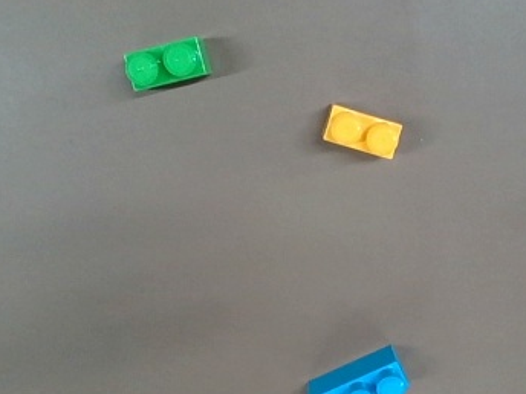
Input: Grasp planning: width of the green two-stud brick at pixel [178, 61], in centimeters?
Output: About 3.1 cm
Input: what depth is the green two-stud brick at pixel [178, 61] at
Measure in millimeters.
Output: About 470 mm
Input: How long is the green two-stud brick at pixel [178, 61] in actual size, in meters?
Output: About 0.067 m
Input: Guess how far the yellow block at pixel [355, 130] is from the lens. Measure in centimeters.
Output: About 49.7 cm
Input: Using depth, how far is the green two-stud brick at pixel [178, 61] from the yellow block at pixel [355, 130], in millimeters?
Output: About 154 mm
